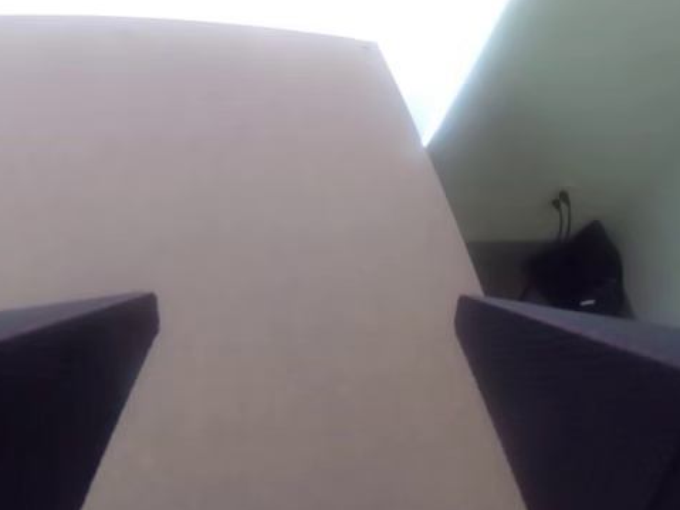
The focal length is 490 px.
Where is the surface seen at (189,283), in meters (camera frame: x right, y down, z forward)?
(-0.106, 0.022, 0.334)

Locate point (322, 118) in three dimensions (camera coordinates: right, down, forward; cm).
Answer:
(-1.6, -13.5, 47.2)

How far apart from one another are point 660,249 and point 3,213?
5.583 feet

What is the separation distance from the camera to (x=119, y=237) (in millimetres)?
335

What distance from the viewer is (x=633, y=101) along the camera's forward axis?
3.441 feet

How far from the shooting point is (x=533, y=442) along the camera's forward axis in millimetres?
80

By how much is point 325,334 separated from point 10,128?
323 mm

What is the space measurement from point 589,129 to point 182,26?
1.04 meters

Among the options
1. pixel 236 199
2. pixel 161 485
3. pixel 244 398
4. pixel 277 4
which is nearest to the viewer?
pixel 161 485

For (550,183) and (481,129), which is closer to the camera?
(481,129)

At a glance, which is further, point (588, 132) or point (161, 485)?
point (588, 132)

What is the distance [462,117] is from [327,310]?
0.79 meters

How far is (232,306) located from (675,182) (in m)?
1.51

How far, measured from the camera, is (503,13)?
793mm

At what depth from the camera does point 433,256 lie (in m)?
0.42

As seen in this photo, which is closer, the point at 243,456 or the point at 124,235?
the point at 243,456

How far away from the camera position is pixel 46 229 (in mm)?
317

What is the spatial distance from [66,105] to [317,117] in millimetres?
247

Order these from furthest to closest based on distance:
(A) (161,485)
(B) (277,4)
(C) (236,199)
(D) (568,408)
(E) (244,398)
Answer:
1. (B) (277,4)
2. (C) (236,199)
3. (E) (244,398)
4. (A) (161,485)
5. (D) (568,408)

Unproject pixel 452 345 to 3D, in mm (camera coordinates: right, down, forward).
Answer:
(87, 72, 371)

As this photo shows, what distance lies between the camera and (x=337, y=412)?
31.6 cm

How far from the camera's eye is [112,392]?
0.284 ft

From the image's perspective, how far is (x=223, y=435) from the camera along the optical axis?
0.28 meters
